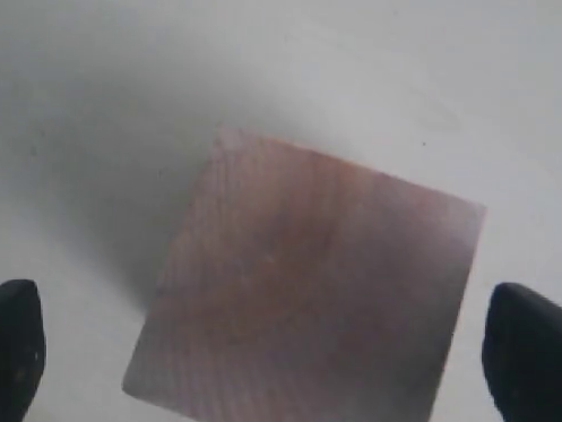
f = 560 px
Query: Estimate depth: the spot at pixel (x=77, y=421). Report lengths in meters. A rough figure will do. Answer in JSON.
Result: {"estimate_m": 0.18}
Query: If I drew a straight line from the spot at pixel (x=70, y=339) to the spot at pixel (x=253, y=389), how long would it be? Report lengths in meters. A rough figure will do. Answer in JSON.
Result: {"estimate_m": 0.08}
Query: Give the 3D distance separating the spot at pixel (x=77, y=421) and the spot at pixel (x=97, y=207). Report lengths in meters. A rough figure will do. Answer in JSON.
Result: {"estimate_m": 0.07}
